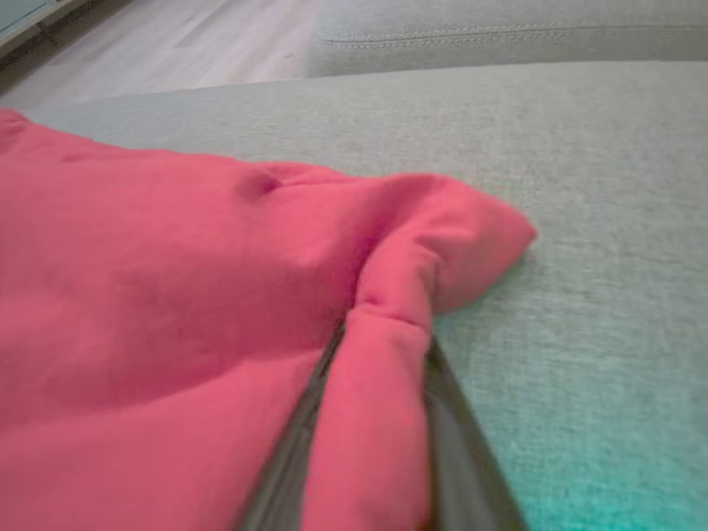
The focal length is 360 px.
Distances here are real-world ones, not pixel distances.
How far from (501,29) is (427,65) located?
68 mm

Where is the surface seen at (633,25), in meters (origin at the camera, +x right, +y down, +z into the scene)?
(0.223, -0.193, 0.281)

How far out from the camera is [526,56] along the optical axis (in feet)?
1.029

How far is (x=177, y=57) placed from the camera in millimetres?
1362

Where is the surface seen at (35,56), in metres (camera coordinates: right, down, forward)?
(-1.536, -1.010, 1.841)

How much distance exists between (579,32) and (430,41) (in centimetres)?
12.4

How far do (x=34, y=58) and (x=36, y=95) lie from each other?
0.550m

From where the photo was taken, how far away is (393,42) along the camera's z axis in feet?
1.144

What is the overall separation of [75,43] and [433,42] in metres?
2.177

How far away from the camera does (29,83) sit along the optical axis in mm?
1612

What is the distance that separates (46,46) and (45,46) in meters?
0.022

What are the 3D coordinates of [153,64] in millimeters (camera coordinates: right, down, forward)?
(-723, -723, 1388)

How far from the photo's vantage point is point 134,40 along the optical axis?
5.274 feet

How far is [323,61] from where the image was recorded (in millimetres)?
383

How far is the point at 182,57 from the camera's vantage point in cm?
135.2

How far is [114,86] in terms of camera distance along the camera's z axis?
1.335m

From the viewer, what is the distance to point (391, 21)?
1.138 feet
